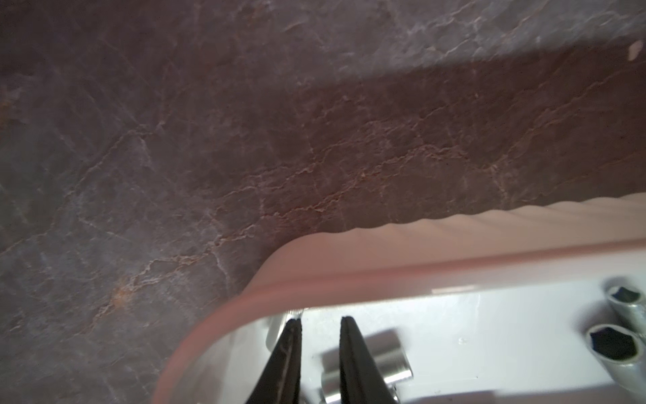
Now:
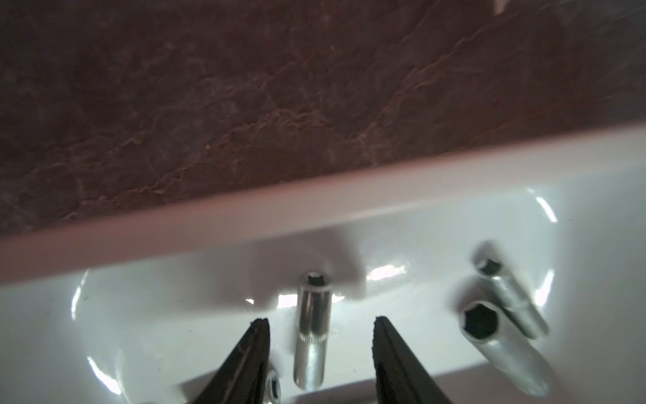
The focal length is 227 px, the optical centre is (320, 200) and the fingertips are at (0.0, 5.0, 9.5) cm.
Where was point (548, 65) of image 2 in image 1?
out of view
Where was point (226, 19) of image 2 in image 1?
[392, 75]
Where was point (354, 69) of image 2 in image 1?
[493, 111]
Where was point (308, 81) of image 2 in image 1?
[452, 122]
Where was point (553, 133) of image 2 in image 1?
out of view
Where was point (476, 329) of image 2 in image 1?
[608, 350]
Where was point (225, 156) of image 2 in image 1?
[376, 182]
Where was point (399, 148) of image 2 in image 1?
[526, 176]
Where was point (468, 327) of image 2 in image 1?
[596, 347]
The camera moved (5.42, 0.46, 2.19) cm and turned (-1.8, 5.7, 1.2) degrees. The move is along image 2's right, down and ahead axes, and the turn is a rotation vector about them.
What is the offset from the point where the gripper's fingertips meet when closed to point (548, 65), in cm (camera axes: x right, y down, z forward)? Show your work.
Match in image 1: out of view, so can't triangulate
Depth ≈ 9.2 cm
Right of the camera ≈ 9.2 cm
Down from the camera ≈ -5.1 cm
Offset = (right, down, depth) - fingertips = (9.2, -5.1, 9.2) - (0.0, 5.0, 9.5) = (9.2, -10.1, -0.3) cm
Between the fingers? no
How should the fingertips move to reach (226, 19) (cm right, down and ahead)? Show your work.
Match in image 1: (392, 75)
Lens distortion: small
Without the rotation = (392, 75) rotated by (1.8, -5.7, -1.2) degrees = (366, 68)
Shift in x = 366 - 226 = 140 px
Pixels from centre = 366 - 320 = 46 px
Depth = (focal length × move right - pixels from centre × move ahead) / shift = (227 × 5.42 - 46 × 2.19) / 140 = (1230.34 - 100.74) / 140 = 1129.6 / 140 = 8.1 cm
Right of the camera ≈ -3.4 cm
Down from the camera ≈ -6.0 cm
Offset = (right, down, depth) - fingertips = (-3.4, -6.0, 8.1) - (0.0, 5.0, 9.5) = (-3.4, -11.0, -1.4) cm
Between the fingers? no
